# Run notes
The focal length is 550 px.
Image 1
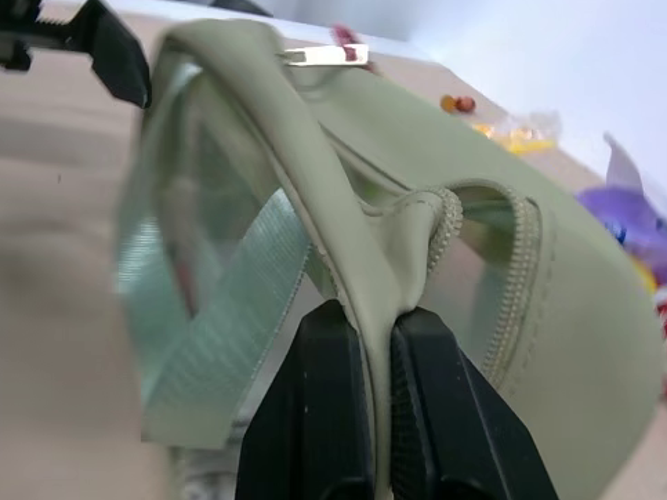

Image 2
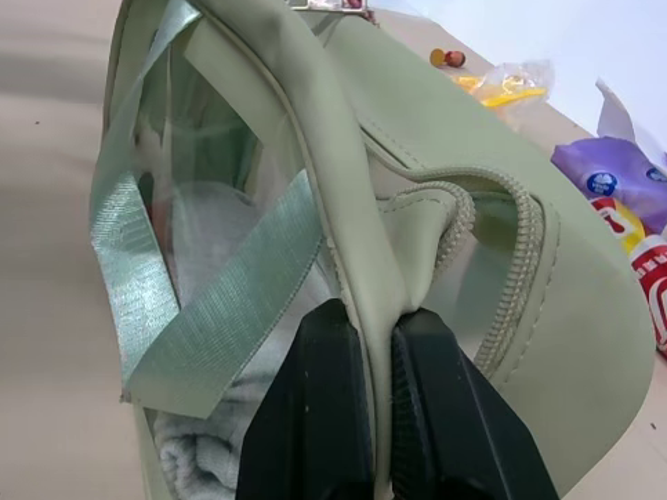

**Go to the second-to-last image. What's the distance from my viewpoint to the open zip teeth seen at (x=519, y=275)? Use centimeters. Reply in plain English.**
The open zip teeth seen at (x=519, y=275) has a depth from the camera of 9.9cm.

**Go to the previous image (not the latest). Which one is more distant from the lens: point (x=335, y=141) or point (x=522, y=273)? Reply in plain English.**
Comparing how far point (x=335, y=141) and point (x=522, y=273) are from the camera, the farther is point (x=335, y=141).

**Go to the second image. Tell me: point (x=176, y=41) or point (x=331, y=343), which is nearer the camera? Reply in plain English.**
Between point (x=331, y=343) and point (x=176, y=41), the nearer to the camera turns out to be point (x=331, y=343).

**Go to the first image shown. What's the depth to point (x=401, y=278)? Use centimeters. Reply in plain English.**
Point (x=401, y=278) is at a depth of 9.0cm.

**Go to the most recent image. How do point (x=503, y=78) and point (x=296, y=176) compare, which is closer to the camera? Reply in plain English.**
Of point (x=503, y=78) and point (x=296, y=176), nearest the camera position is point (x=296, y=176).

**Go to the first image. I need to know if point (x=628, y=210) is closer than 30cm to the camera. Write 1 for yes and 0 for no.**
0

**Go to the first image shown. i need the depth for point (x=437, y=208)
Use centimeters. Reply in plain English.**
The range from the camera to point (x=437, y=208) is 9.9cm.

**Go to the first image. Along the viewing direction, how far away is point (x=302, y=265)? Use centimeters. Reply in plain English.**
From the lens, point (x=302, y=265) is about 10.5cm away.

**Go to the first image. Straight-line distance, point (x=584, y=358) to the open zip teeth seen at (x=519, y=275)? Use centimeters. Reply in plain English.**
A string stretched from point (x=584, y=358) to the open zip teeth seen at (x=519, y=275) would measure 2.2cm.

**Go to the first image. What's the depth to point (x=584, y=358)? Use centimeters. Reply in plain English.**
Point (x=584, y=358) is at a depth of 10.4cm.

